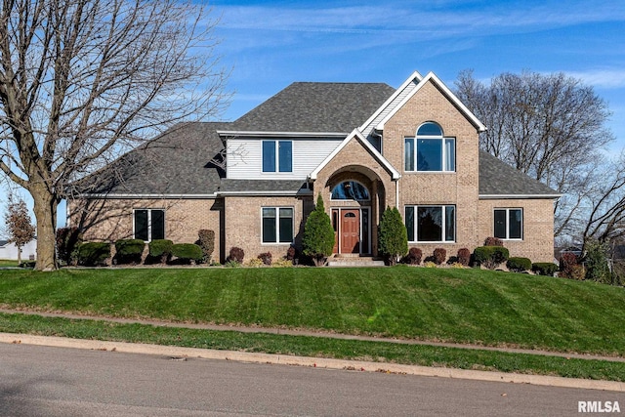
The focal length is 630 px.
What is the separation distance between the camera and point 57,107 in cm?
2019

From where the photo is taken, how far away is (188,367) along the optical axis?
1087 centimetres

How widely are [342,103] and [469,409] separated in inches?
980

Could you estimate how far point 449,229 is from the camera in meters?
28.1

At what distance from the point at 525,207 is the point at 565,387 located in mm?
18982

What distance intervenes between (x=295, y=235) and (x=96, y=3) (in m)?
12.9

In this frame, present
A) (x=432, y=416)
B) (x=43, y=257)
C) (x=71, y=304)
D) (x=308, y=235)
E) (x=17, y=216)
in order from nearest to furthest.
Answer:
1. (x=432, y=416)
2. (x=71, y=304)
3. (x=43, y=257)
4. (x=308, y=235)
5. (x=17, y=216)

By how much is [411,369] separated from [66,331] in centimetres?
740

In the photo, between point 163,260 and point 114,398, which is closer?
point 114,398

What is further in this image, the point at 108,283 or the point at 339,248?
the point at 339,248

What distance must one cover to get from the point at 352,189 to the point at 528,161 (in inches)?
1104

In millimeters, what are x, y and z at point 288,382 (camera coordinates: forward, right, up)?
(9969, -376, -2733)

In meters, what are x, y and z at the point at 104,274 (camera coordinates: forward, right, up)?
(20.91, -6.87, -2.19)

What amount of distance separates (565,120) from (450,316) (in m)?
37.8

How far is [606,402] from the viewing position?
10008 millimetres

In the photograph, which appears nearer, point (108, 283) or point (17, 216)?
point (108, 283)

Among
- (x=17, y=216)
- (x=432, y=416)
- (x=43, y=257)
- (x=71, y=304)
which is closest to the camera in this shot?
(x=432, y=416)

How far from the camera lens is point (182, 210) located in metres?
28.8

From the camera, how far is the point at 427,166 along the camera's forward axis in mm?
27953

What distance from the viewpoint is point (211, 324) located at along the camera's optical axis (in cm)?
1641

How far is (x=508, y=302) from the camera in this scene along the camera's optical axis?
18.6m

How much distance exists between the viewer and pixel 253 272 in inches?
848

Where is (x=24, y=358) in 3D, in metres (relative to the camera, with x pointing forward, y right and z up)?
(10.96, -4.97, -2.60)
